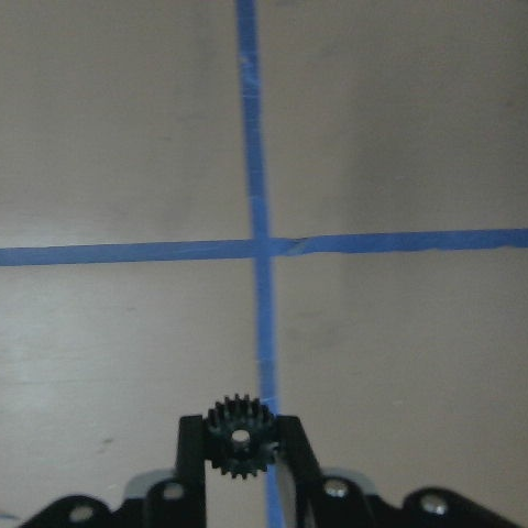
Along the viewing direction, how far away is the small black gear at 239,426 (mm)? Approx. 142 millimetres
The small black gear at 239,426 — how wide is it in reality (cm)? Approx. 1.9 centimetres
